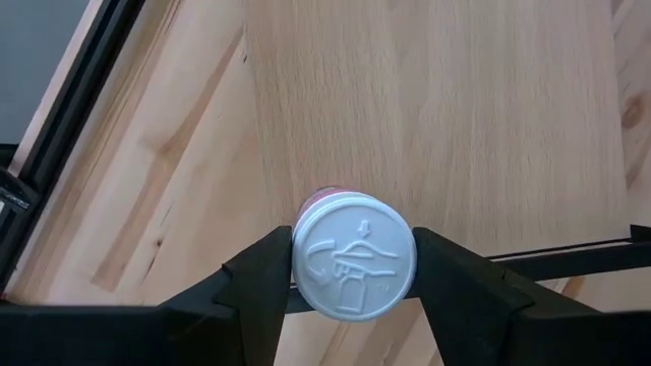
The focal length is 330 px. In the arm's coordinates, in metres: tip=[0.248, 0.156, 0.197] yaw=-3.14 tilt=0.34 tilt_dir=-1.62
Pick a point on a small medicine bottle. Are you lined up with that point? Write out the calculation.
Small medicine bottle: pixel (353, 261)
Going straight down, the gripper lands at: (358, 243)
Error right in the picture ≈ -0.003 m
Error up in the picture ≈ -0.003 m
Picture right, in the arm's axes = (cos(yaw), sin(yaw)) = (cos(-3.14), sin(-3.14)) = (-1.000, -0.002)
Picture up, in the arm's axes = (-sin(yaw), cos(yaw)) = (0.002, -1.000)
Move = error right × picture right + error up × picture up = -0.003 × (-1.000, -0.002) + (-0.003) × (0.002, -1.000) = (0.003, 0.003) m
New position = tip + move = (0.248, 0.156) + (0.003, 0.003) = (0.251, 0.159) m
Distance to move = √(0.003² + 0.003²) = 0.004 m
Lined up (within 0.02 m)? 0.004 < 0.02, so yes
